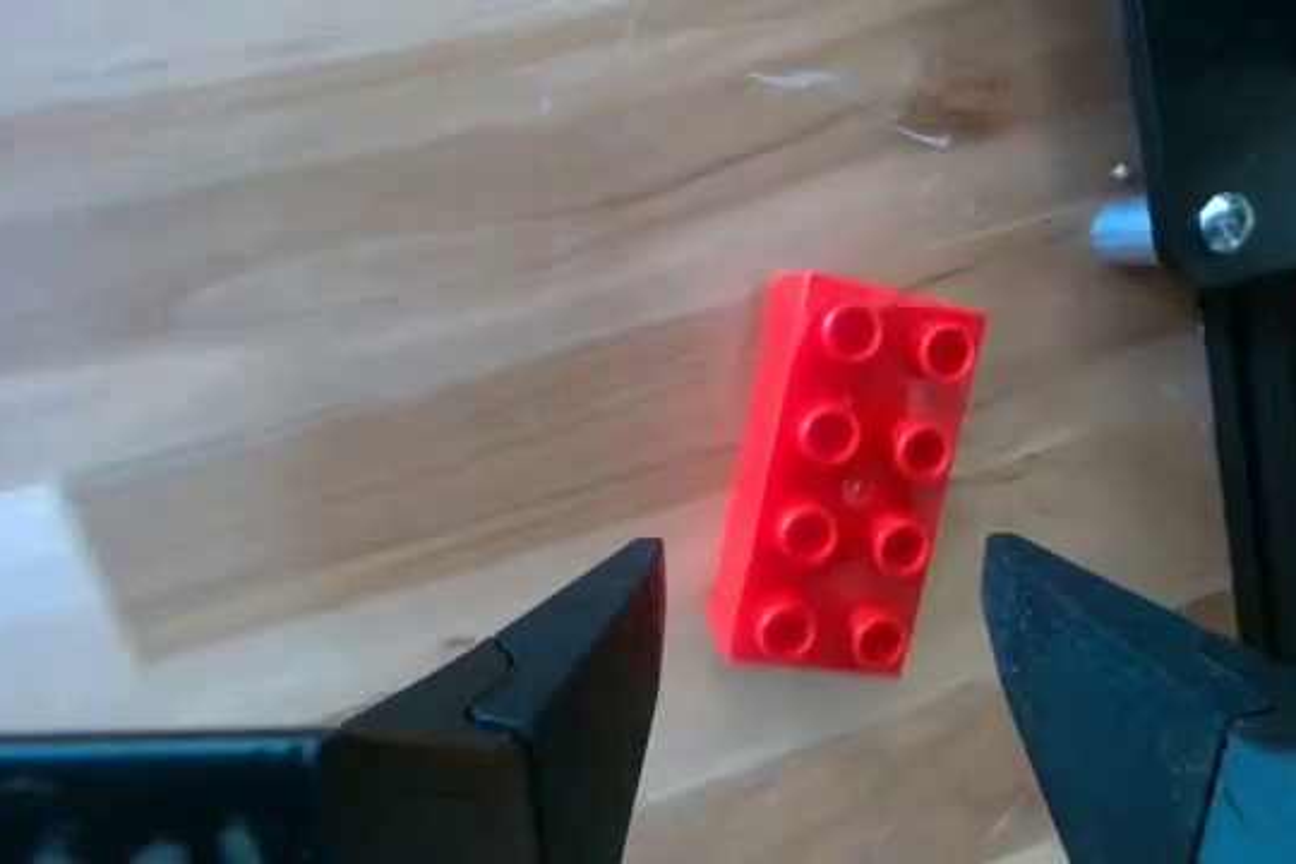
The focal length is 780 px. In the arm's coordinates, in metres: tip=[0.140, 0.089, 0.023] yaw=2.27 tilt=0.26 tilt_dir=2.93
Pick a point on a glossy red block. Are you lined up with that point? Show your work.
Glossy red block: pixel (870, 358)
Where the gripper would land: (797, 521)
Offset right in the image ~ 0.012 m
Offset up in the image ~ 0.027 m
Image right, in the arm's axes = (cos(yaw), sin(yaw)) = (cos(2.27), sin(2.27)) = (-0.644, 0.765)
Image up, in the arm's axes = (-sin(yaw), cos(yaw)) = (-0.765, -0.644)
Move = offset right * image right + offset up * image up = 0.012 * (-0.644, 0.765) + 0.027 * (-0.765, -0.644) = (-0.028, -0.008) m
Goal = tip + move = (0.140, 0.089) + (-0.028, -0.008) = (0.112, 0.081) m
Distance to move = sqrt((-0.028)**2 + (-0.008)**2) = 0.029 m
Lined up (within 0.02 m)? 0.029 >= 0.02, so no
